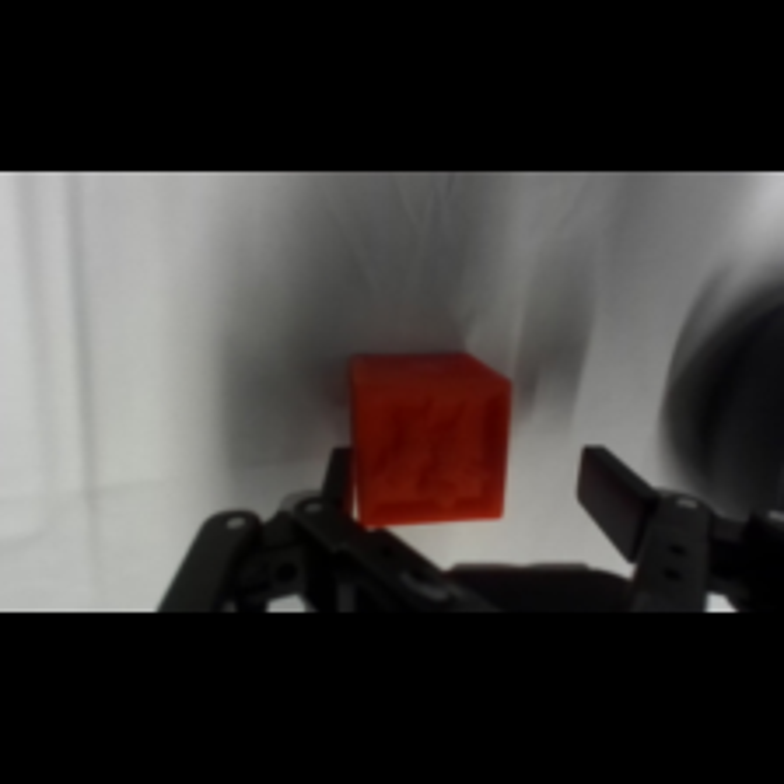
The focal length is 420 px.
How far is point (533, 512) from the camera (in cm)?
21.5
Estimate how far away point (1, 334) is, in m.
0.16
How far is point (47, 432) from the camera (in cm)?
17.6
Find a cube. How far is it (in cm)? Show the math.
Pixel: (432, 435)
Opposite edges: (356, 443), (507, 437)
Span in pixels = sqrt((507 - 356)^2 + (443 - 437)^2) = 151 px
True span: about 5.2 cm
Distance = focal length * true span / span in pixels = 420 * 5.2 / 151 = 14.5 cm
